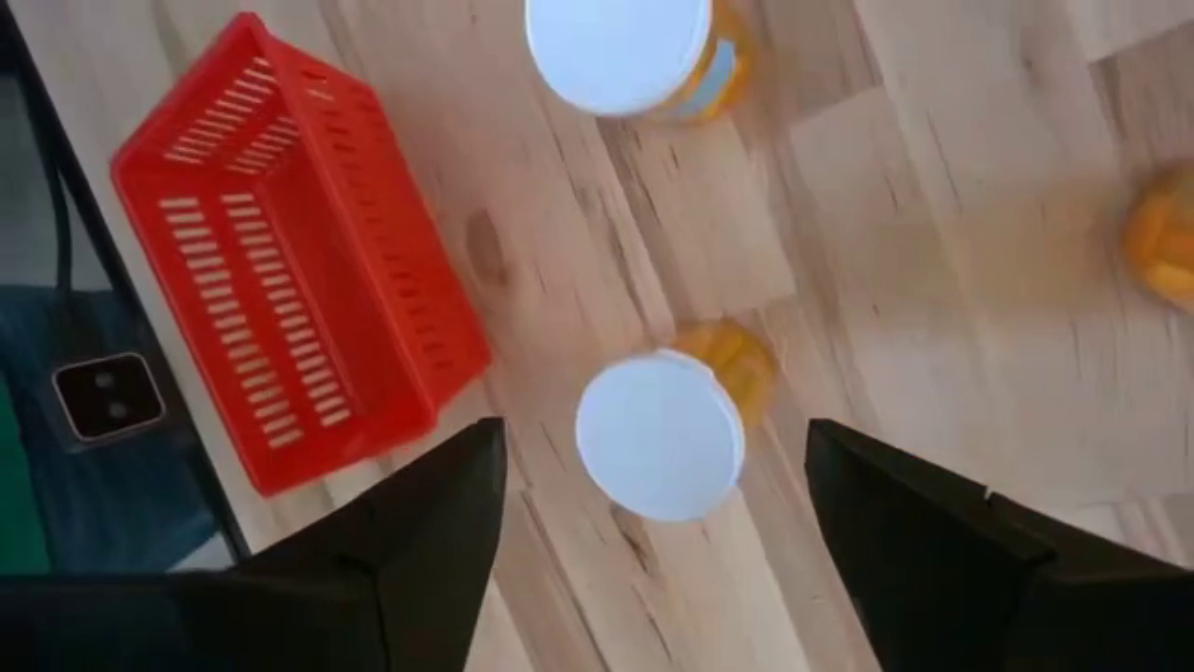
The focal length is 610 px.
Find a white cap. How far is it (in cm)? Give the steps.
Pixel: (661, 437)
Edge pixels: (610, 368), (713, 506)
Span in pixels = sqrt((713 - 610)**2 + (506 - 368)**2) = 172 px
True span ~ 4.4 cm
Depth = focal length * true span / span in pixels = 610 * 4.4 / 172 = 15.6 cm
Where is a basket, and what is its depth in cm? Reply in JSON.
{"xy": [284, 226], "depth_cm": 28.6}
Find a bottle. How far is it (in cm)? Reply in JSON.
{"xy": [1159, 241], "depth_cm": 15.0}
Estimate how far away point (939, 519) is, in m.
0.071
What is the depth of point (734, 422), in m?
0.149
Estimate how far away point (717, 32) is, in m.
0.145
